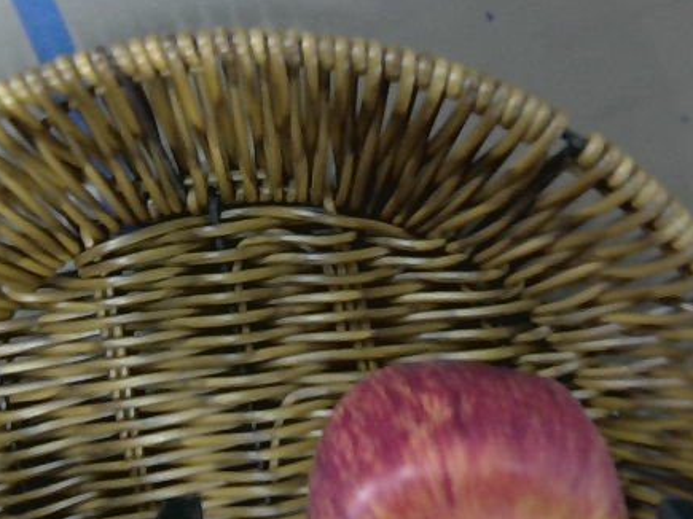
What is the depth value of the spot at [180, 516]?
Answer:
129mm.
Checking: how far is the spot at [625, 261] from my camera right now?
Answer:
177mm.
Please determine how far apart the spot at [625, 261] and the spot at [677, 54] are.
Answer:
59mm.
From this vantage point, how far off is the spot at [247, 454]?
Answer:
206mm.
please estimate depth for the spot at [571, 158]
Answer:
159mm.
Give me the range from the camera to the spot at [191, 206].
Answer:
195mm.
